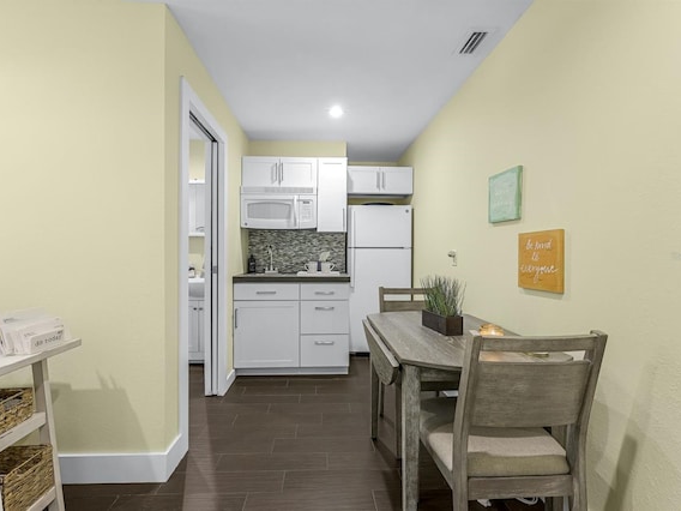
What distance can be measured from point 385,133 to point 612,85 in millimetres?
2775

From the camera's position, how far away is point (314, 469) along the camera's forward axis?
83.9 inches

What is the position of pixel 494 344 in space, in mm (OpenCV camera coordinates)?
(449, 261, 1170)

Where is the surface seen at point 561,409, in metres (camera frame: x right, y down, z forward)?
(0.69, 0.48, 1.26)

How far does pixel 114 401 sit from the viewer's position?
1.99 metres

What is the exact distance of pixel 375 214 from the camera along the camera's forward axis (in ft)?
14.4

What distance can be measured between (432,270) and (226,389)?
213cm

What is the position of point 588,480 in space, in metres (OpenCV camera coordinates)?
(1.01, 0.91, 1.64)

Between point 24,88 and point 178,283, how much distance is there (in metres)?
1.21

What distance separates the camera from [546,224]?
76.4 inches

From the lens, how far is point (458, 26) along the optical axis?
2.24 metres

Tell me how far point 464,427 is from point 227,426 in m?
1.90

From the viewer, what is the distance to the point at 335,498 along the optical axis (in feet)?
6.20

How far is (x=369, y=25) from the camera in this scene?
2.22 metres

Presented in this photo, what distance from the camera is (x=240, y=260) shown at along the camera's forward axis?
13.2 feet

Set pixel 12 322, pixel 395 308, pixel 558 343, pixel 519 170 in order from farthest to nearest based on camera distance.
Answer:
pixel 395 308 > pixel 519 170 > pixel 12 322 > pixel 558 343

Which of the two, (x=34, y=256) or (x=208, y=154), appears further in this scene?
(x=208, y=154)

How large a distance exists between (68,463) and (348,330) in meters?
2.34

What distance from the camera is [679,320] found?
1.23 metres

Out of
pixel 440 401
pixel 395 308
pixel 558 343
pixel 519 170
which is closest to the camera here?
pixel 558 343

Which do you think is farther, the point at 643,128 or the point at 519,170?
the point at 519,170

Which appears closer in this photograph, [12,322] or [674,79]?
[674,79]

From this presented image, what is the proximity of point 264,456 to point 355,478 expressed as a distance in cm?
55
